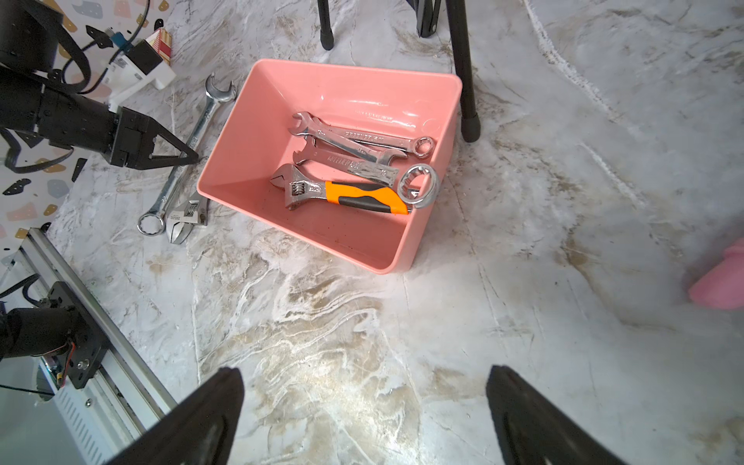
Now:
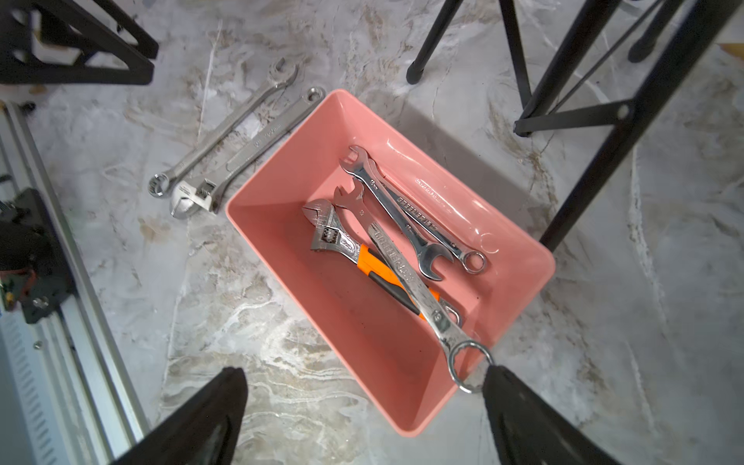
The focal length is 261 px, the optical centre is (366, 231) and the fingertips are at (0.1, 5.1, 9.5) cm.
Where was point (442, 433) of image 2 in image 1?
[450, 303]
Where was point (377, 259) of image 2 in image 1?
[341, 185]
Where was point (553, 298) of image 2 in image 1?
[503, 143]
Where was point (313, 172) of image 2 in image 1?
[270, 149]
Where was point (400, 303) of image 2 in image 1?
[372, 210]
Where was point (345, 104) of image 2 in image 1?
[270, 72]
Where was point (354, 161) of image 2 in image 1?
[300, 124]
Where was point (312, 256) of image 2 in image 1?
[289, 213]
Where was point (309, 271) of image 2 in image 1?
[291, 225]
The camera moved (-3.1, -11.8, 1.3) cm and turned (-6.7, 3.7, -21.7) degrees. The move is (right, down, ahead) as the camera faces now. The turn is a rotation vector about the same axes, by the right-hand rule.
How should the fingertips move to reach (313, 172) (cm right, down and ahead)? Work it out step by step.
Match in image 1: (270, 149)
Lens distortion: small
Corrected for the turn = (270, 149) rotated by (6.7, -3.7, 21.7) degrees = (291, 76)
Parallax in y = 76 − 172 = -96 px
Pixels from centre = 76 − 231 = -155 px
Depth = (focal length × move down − pixels from centre × move ahead) / parallax = (261 × (-11.8) − (-155) × 1.3) / (-96) = (-3079.8 − (-201.5)) / (-96) = -2878.3 / (-96) = 30.0 cm
Right of the camera ≈ -6.1 cm
Down from the camera ≈ -6.3 cm
Offset = (right, down, depth) − fingertips = (-6.1, -6.3, 30.0) − (0.1, 5.1, 9.5) = (-6.2, -11.4, 20.5) cm
Would the fingertips close on that exact spot? no
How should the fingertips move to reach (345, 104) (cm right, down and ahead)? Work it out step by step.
Match in image 1: (270, 72)
Lens distortion: small
Corrected for the turn = (270, 72) rotated by (6.7, -3.7, 21.7) degrees = (321, -8)
Parallax in y = -8 − 104 = -112 px
Pixels from centre = -8 − 231 = -239 px
Depth = (focal length × move down − pixels from centre × move ahead) / parallax = (261 × (-11.8) − (-239) × 1.3) / (-112) = (-3079.8 − (-310.7)) / (-112) = -2769.1 / (-112) = 24.7 cm
Right of the camera ≈ -2.0 cm
Down from the camera ≈ -11.2 cm
Offset = (right, down, depth) − fingertips = (-2.0, -11.2, 24.7) − (0.1, 5.1, 9.5) = (-2.1, -16.3, 15.2) cm
Would the fingertips close on that exact spot? no
